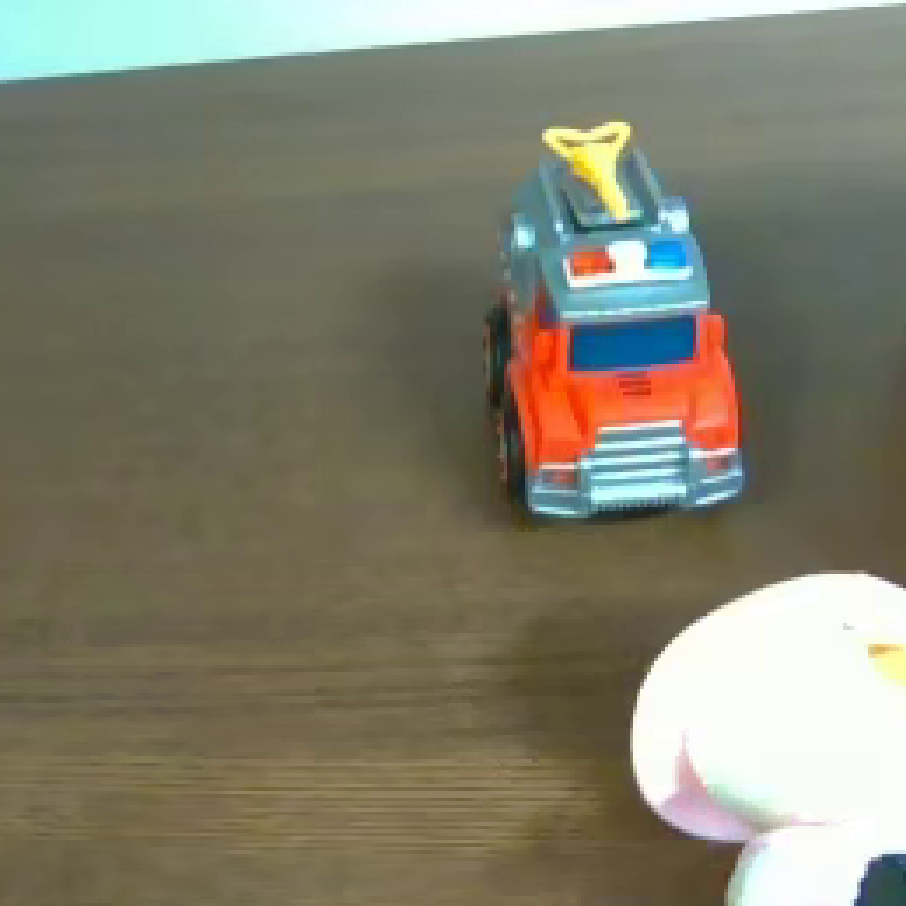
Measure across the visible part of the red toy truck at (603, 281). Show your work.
Actual span ≈ 11.1 cm
Endpoints: (588, 129), (626, 509)
Span in pixels = √((626 − 588)² + (509 − 129)²) = 382 px
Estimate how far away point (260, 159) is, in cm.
50.8
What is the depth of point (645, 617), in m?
0.292
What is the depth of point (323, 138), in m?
0.516
